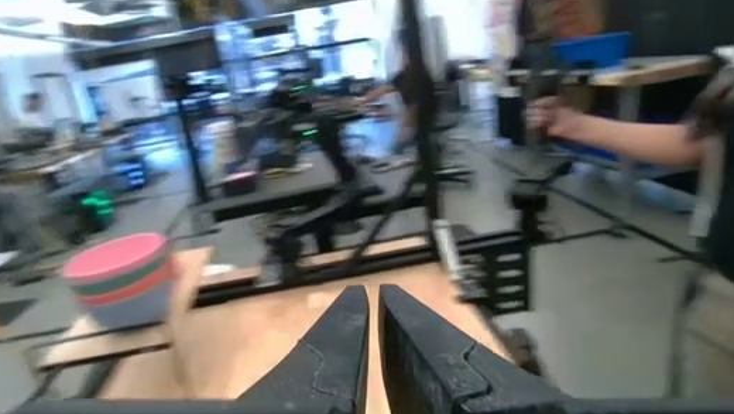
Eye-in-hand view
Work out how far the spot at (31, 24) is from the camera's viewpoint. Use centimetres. 458.9 centimetres.
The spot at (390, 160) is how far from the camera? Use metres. 2.011 metres.
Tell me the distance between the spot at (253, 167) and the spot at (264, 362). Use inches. 35.7 inches.
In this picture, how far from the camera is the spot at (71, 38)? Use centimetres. 481.4 centimetres.
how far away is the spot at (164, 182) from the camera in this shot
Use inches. 217.7 inches.
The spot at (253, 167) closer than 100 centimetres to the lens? No.
